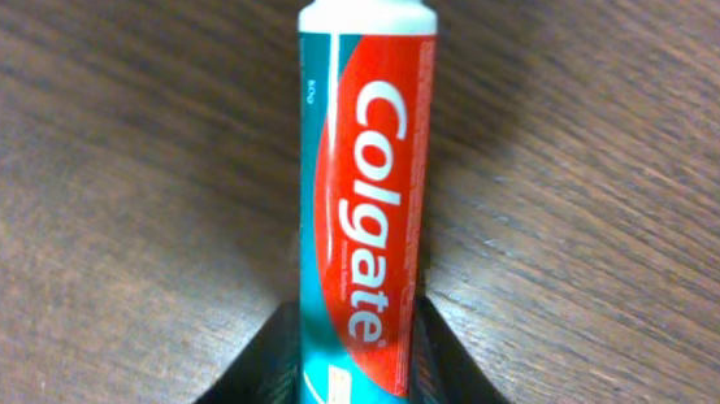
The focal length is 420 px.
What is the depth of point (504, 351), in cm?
10.1
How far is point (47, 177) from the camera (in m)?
0.09
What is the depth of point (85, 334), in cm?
9.8
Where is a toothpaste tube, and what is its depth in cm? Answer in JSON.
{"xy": [368, 22], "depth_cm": 6.1}
